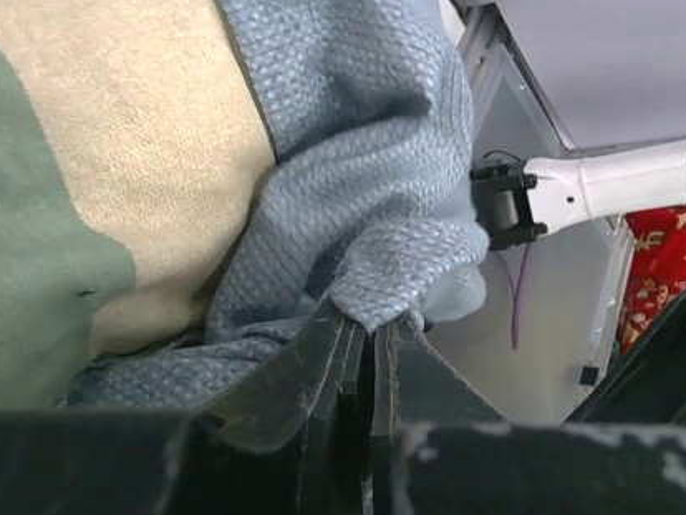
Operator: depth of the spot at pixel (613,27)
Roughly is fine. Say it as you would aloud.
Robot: Seven hundred forty millimetres.
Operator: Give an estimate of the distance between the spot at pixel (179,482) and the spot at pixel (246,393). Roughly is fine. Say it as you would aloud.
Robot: Fifty millimetres.
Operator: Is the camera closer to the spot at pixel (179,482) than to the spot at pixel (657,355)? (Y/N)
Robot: Y.
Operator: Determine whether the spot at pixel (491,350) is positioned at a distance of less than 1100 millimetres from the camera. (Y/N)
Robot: Y.
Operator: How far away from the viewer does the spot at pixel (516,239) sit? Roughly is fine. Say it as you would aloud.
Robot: Five hundred eighty-nine millimetres.
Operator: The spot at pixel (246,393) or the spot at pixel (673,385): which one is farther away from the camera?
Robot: The spot at pixel (673,385).
